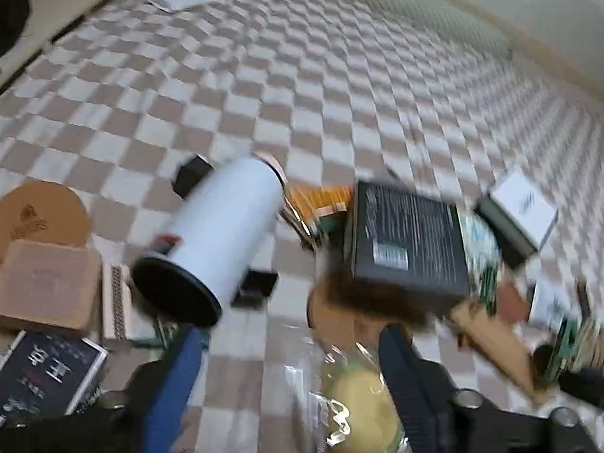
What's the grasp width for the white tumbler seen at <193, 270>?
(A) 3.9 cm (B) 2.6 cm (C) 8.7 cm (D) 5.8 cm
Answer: (D) 5.8 cm
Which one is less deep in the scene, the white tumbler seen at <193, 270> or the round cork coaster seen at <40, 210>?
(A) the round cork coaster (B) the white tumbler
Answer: (B) the white tumbler
